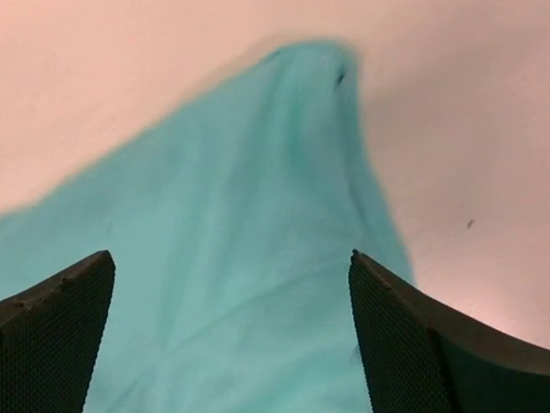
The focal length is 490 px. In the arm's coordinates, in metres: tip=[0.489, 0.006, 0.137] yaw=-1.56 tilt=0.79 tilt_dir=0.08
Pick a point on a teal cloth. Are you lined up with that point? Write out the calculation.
Teal cloth: at (230, 214)
Spot straight below the gripper: (255, 218)
Offset right in the picture ~ -0.013 m
Offset up in the picture ~ 0.002 m
Picture right, in the arm's axes = (cos(yaw), sin(yaw)) = (cos(-1.56), sin(-1.56)) = (0.011, -1.000)
Picture up, in the arm's axes = (-sin(yaw), cos(yaw)) = (1.000, 0.011)
Move = offset right * picture right + offset up * picture up = -0.013 * (0.011, -1.000) + 0.002 * (1.000, 0.011) = (0.002, 0.013) m
Goal = tip + move = (0.489, 0.006) + (0.002, 0.013) = (0.491, 0.019) m
Length of the move = sqrt(0.002**2 + 0.013**2) = 0.013 m
Lined up (within 0.02 m)? 0.013 < 0.02, so yes
